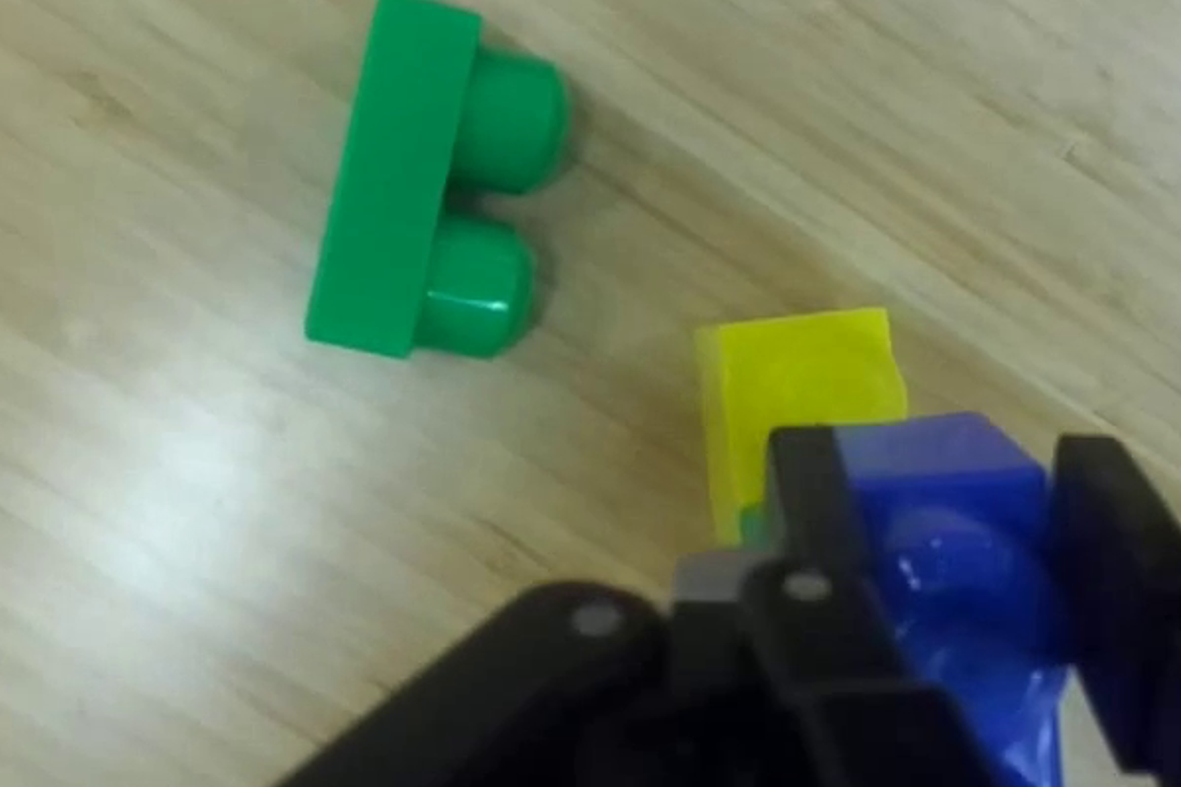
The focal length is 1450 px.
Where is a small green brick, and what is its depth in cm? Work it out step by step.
Location: (456, 117)
Edges: (411, 349), (480, 29)
Span in pixels = √((480 - 411)² + (349 - 29)²) = 327 px
True span ≈ 5.9 cm
Depth = focal length · true span / span in pixels = 1450 · 5.9 / 327 = 26.2 cm
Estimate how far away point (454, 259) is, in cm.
26.3
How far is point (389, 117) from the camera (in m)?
0.256
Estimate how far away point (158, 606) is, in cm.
28.8
